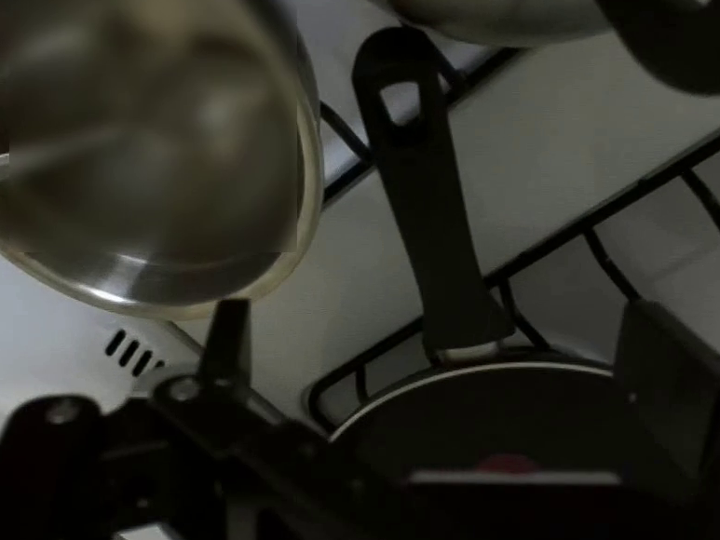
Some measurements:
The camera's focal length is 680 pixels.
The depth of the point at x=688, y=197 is 38.0 cm.
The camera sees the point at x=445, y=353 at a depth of 36.0 cm.
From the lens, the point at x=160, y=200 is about 32.1 cm away.
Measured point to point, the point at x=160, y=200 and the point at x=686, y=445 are 25.1 cm apart.
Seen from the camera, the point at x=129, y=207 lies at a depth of 32.0 cm.
